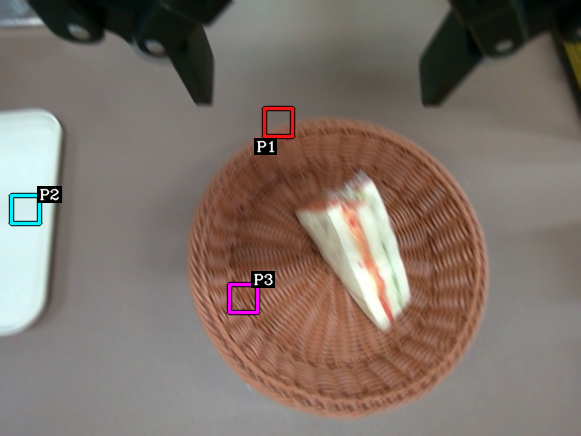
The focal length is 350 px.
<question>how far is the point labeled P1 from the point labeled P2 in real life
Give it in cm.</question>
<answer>31.5 cm.</answer>
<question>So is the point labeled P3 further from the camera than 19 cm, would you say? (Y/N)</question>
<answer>Y.</answer>
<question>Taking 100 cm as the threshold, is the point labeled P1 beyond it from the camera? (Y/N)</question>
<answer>N.</answer>
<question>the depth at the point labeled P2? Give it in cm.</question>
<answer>40.5 cm.</answer>
